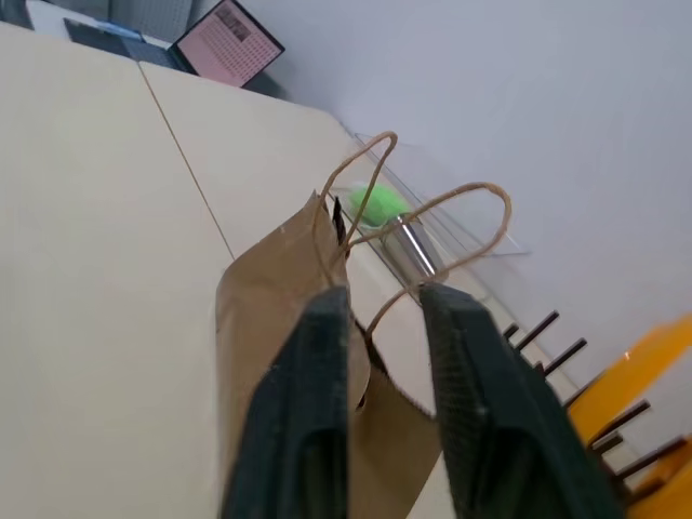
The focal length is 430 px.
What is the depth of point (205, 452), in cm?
25.6
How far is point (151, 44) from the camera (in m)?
1.138
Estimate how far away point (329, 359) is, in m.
0.071
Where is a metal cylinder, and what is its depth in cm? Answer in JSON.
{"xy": [409, 249], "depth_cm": 52.0}
